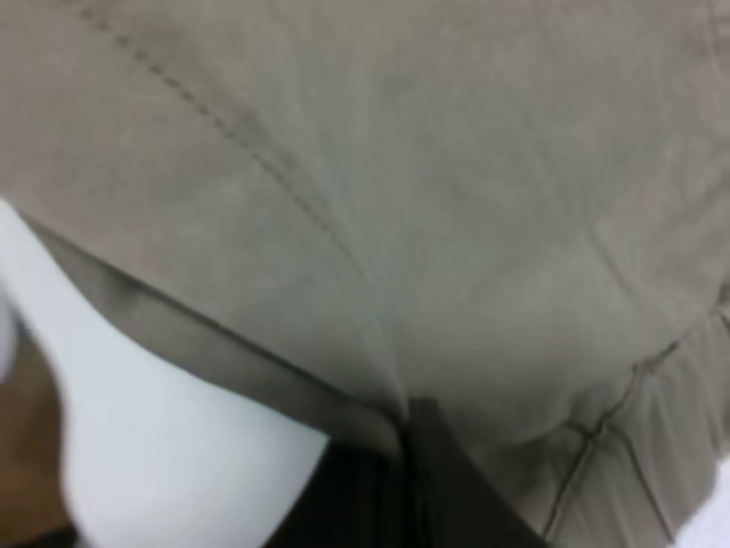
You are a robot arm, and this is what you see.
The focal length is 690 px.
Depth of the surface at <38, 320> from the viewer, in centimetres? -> Approximately 20 cm.
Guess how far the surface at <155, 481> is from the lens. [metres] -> I'd say 0.23 m.
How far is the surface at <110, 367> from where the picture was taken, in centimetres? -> I'd estimate 21 cm.
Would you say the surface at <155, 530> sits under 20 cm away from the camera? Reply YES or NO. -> NO.
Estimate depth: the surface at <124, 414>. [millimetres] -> Roughly 221 mm.
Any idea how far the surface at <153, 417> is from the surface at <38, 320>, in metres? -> Around 0.05 m, point to point.
